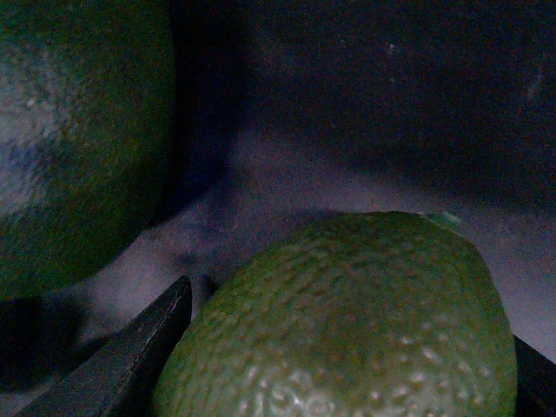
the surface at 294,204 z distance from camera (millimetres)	111
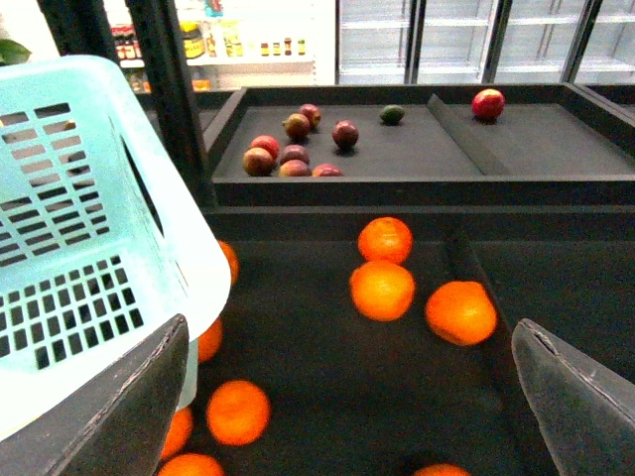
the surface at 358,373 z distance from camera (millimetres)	534
